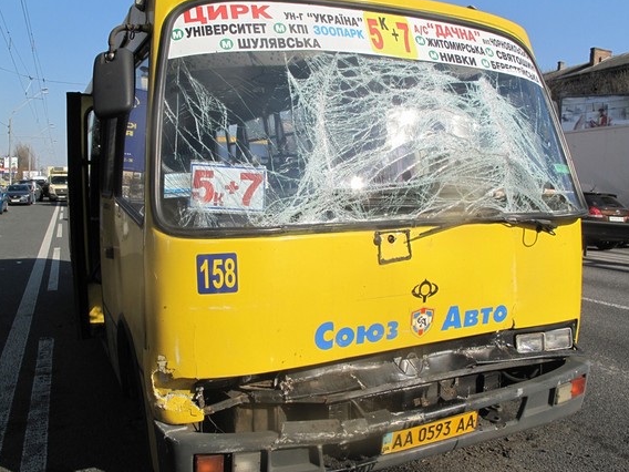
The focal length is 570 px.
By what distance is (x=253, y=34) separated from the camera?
2679 millimetres

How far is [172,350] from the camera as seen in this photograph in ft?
7.70

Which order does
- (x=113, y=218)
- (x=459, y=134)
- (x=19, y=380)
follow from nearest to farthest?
(x=459, y=134) → (x=113, y=218) → (x=19, y=380)

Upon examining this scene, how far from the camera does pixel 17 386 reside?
15.7ft

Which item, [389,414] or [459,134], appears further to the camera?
[459,134]

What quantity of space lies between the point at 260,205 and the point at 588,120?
142 feet

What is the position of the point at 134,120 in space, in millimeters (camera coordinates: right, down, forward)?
(-958, -615, 3027)

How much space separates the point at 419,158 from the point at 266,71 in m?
0.89

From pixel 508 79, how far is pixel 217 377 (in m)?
2.33

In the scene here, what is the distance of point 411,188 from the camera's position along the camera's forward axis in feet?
9.50

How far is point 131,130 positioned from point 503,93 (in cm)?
211

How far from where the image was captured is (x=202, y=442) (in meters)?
2.28

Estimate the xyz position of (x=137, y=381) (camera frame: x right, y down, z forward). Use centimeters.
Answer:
(-96, 79, 306)

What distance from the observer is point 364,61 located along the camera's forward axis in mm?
2895

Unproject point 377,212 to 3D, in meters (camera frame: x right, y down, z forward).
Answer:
(0.30, -0.11, 2.76)

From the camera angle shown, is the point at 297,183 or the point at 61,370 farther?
the point at 61,370

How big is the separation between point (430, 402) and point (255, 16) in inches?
80.0

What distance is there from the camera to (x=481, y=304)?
293 cm

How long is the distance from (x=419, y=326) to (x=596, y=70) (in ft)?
171

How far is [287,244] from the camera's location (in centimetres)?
247

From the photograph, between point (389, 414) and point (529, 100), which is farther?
point (529, 100)

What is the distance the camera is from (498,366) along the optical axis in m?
2.89

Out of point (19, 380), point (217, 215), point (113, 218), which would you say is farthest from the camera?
point (19, 380)
